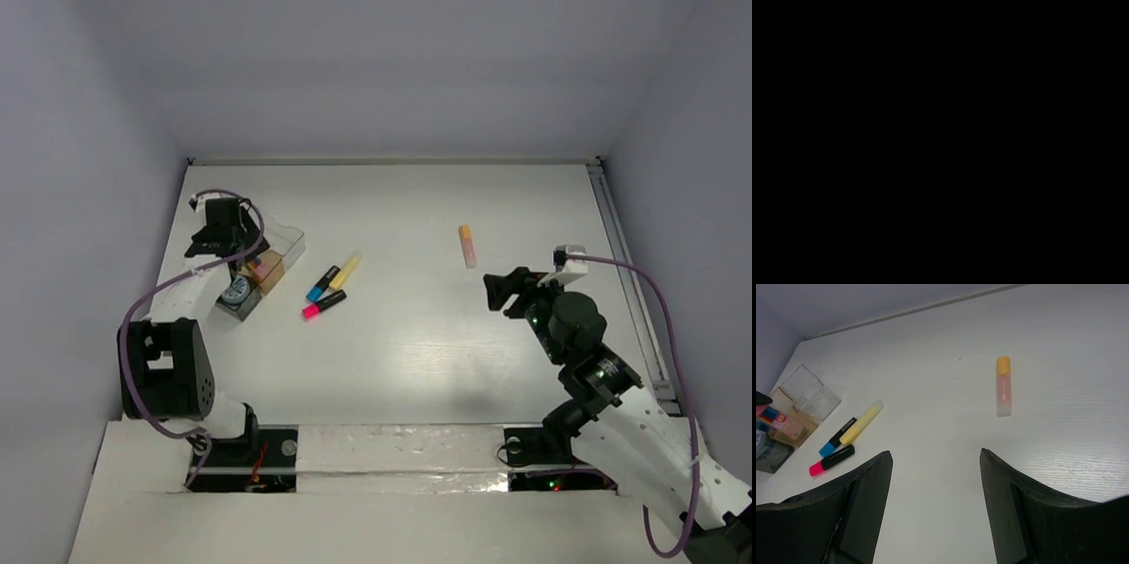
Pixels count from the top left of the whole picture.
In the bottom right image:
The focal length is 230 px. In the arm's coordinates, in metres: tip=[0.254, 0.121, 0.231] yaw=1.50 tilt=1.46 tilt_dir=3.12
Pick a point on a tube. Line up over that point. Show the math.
Tube: at (1003, 386)
Going straight down, the gripper lands at: (1000, 517)
Gap right in the picture ~ 0.039 m
Gap up in the picture ~ 0.203 m
Picture right, in the arm's axes = (cos(yaw), sin(yaw)) = (cos(1.50), sin(1.50)) = (0.071, 0.997)
Picture up, in the arm's axes = (-sin(yaw), cos(yaw)) = (-0.997, 0.071)
Move = gap right * picture right + gap up * picture up = 0.039 * (0.071, 0.997) + 0.203 * (-0.997, 0.071) = (-0.200, 0.053) m
Target = tip + move = (0.254, 0.121) + (-0.200, 0.053) = (0.054, 0.174) m
Distance to move = sqrt((-0.200)**2 + 0.053**2) = 0.207 m
Lined up to begin with (within 0.02 m)? 0.207 >= 0.02, so no
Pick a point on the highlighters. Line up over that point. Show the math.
Highlighters: at (861, 422)
Going straight down, the gripper lands at: (1000, 517)
Gap right in the picture ~ -0.259 m
Gap up in the picture ~ 0.205 m
Picture right, in the arm's axes = (cos(yaw), sin(yaw)) = (cos(1.50), sin(1.50)) = (0.071, 0.997)
Picture up, in the arm's axes = (-sin(yaw), cos(yaw)) = (-0.997, 0.071)
Move = gap right * picture right + gap up * picture up = -0.259 * (0.071, 0.997) + 0.205 * (-0.997, 0.071) = (-0.223, -0.244) m
Target = tip + move = (0.254, 0.121) + (-0.223, -0.244) = (0.031, -0.123) m
Distance to move = sqrt((-0.223)**2 + (-0.244)**2) = 0.331 m
Lined up to begin with (within 0.02 m)? 0.331 >= 0.02, so no
